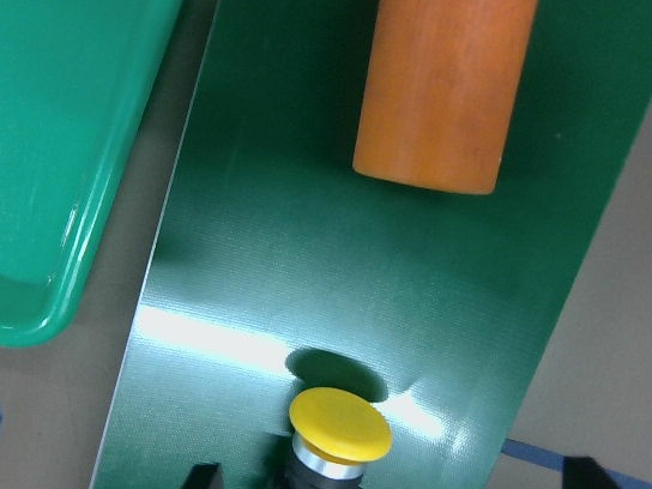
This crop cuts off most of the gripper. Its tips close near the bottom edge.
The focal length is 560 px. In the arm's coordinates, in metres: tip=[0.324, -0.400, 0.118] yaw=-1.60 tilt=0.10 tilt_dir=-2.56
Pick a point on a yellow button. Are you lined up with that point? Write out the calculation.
Yellow button: at (336, 421)
Spot straight below the gripper: (372, 404)
Offset right in the picture ≈ -0.013 m
Offset up in the picture ≈ -0.002 m
Picture right, in the arm's axes = (cos(yaw), sin(yaw)) = (cos(-1.60), sin(-1.60)) = (-0.029, -1.000)
Picture up, in the arm's axes = (-sin(yaw), cos(yaw)) = (1.000, -0.029)
Move = offset right · picture right + offset up · picture up = -0.013 · (-0.029, -1.000) + (-0.002) · (1.000, -0.029) = (-0.002, 0.013) m
Goal = tip + move = (0.324, -0.400) + (-0.002, 0.013) = (0.322, -0.387) m
Length of the move = √((-0.002)² + 0.013²) = 0.013 m
Lined up (within 0.02 m)? 0.013 < 0.02, so yes
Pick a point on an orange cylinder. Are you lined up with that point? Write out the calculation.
Orange cylinder: at (450, 43)
Spot straight below the gripper: (372, 404)
Offset right in the picture ≈ 0.019 m
Offset up in the picture ≈ 0.118 m
Picture right, in the arm's axes = (cos(yaw), sin(yaw)) = (cos(-1.60), sin(-1.60)) = (-0.029, -1.000)
Picture up, in the arm's axes = (-sin(yaw), cos(yaw)) = (1.000, -0.029)
Move = offset right · picture right + offset up · picture up = 0.019 · (-0.029, -1.000) + 0.118 · (1.000, -0.029) = (0.117, -0.022) m
Goal = tip + move = (0.324, -0.400) + (0.117, -0.022) = (0.441, -0.422) m
Length of the move = √(0.117² + (-0.022)²) = 0.119 m
Lined up (within 0.02 m)? 0.119 ≥ 0.02, so no
